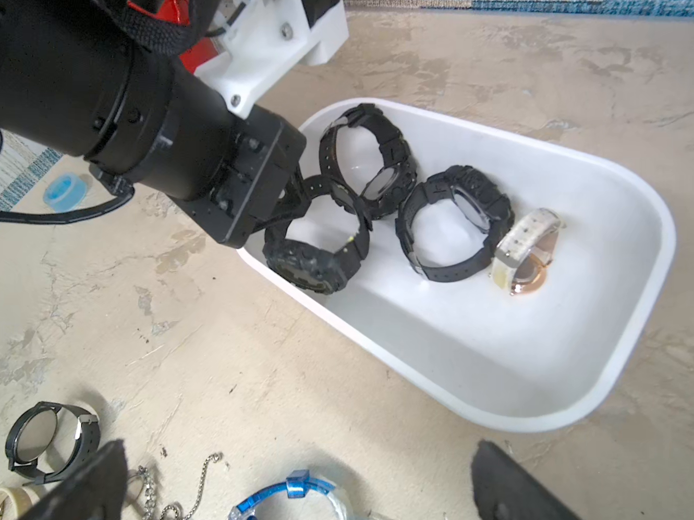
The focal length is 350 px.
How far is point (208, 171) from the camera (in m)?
0.179
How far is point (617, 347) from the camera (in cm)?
16.0
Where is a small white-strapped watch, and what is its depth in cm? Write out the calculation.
Location: (523, 254)
Endpoints: (509, 292), (542, 208)
Size in pixels = √((542 − 509)² + (292 − 208)²) = 90 px
Actual size ≈ 5.4 cm
Distance from the camera = focal length × actual size ÷ size in pixels = 350 × 5.4 ÷ 90 = 21.0 cm
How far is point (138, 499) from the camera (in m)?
0.257
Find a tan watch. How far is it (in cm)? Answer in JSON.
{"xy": [9, 501], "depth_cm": 28.4}
